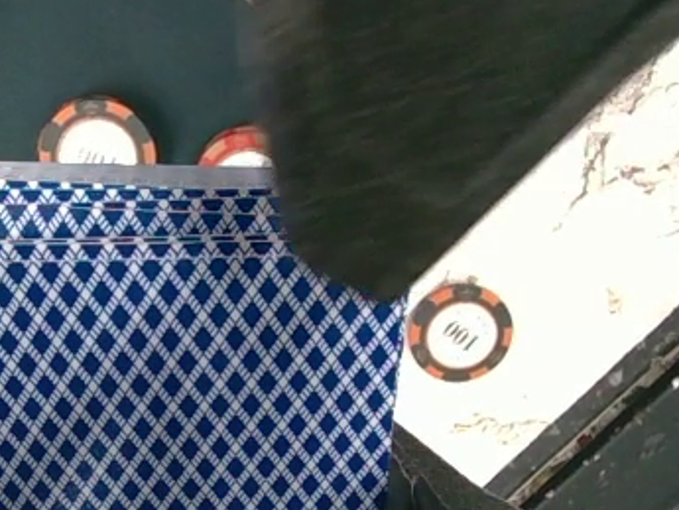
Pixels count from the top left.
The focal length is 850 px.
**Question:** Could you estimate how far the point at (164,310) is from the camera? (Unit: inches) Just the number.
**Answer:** 3.9

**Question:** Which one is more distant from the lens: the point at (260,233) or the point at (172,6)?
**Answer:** point at (172,6)

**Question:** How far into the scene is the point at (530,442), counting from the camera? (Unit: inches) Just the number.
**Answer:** 14.5

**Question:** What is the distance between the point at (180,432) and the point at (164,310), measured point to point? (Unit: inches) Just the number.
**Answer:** 0.6

